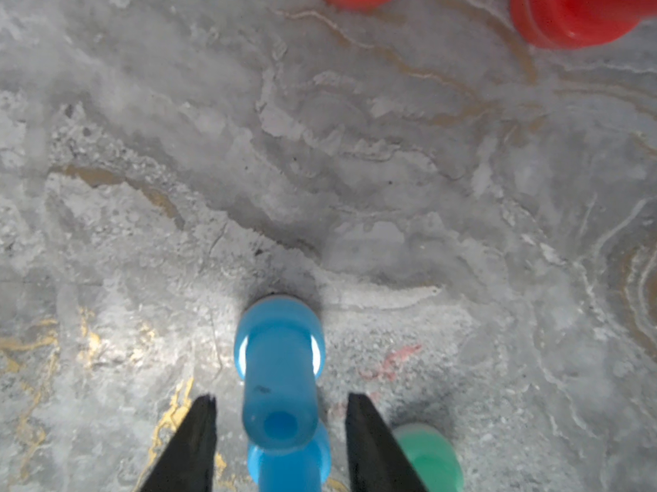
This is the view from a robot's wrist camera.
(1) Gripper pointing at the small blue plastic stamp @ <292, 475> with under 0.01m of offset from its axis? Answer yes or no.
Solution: No.
